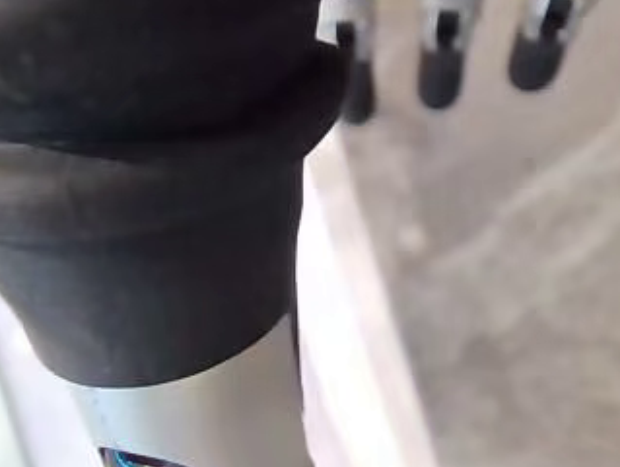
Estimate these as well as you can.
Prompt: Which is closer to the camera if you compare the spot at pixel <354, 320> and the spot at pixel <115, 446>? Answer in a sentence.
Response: That's the spot at pixel <115, 446>.

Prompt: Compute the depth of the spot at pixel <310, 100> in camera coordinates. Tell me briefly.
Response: About 2.4 inches.

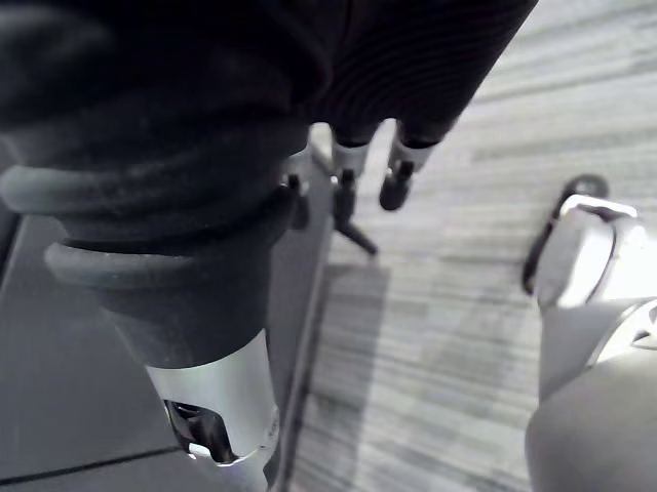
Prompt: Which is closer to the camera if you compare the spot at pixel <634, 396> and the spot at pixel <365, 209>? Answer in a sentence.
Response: That's the spot at pixel <634, 396>.

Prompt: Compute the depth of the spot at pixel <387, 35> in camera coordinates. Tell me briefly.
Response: About 2.7 inches.

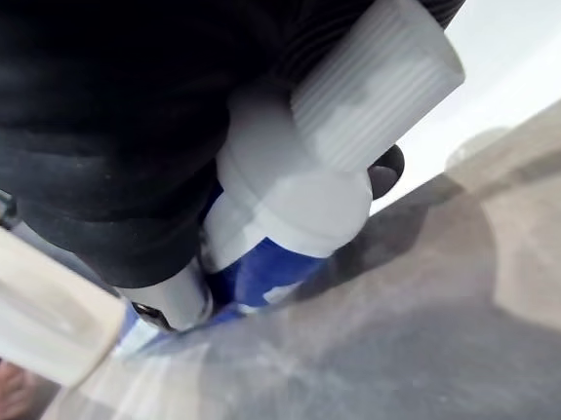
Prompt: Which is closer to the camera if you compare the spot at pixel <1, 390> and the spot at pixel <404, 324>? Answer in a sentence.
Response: That's the spot at pixel <404, 324>.

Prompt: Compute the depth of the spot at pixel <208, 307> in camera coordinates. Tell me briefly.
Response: About 3.4 inches.

